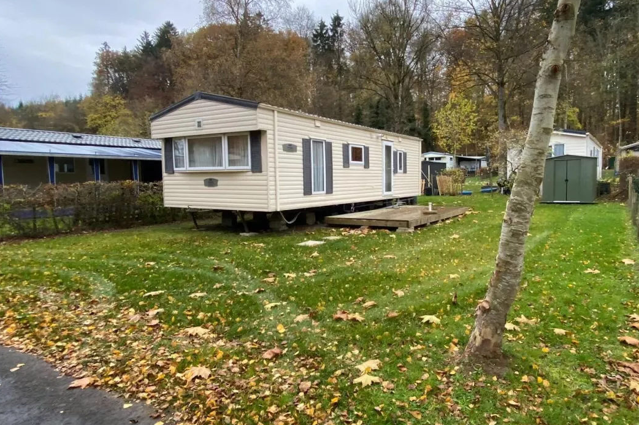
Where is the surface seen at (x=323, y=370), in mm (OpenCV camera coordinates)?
(58, 1245, 3429)

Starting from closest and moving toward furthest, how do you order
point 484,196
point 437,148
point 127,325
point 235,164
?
1. point 127,325
2. point 235,164
3. point 484,196
4. point 437,148

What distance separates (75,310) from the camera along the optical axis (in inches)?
213

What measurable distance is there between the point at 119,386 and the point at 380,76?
26.6 meters

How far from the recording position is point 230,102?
9.85 meters

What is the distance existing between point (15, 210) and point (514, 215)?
453 inches

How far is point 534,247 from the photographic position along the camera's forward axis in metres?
7.62

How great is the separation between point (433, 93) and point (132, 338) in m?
33.5

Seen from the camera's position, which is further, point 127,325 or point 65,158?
point 65,158

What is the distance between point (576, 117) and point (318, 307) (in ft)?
118

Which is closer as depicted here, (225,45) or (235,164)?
(235,164)

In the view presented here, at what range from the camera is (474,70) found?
73.5 feet

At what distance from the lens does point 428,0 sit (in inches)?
952

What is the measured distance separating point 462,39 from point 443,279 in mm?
21660

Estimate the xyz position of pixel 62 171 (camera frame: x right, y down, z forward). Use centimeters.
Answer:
(-1261, -212, 2362)

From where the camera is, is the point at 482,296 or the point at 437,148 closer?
the point at 482,296

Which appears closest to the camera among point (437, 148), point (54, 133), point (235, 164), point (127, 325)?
point (127, 325)

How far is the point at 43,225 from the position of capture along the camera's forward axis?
11456 millimetres

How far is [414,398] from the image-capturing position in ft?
9.43

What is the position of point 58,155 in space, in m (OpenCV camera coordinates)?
(-11.12, -2.51, 20.54)

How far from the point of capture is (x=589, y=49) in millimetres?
27700

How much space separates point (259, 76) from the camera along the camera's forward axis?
21.5m

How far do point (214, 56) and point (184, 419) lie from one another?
21.8 metres
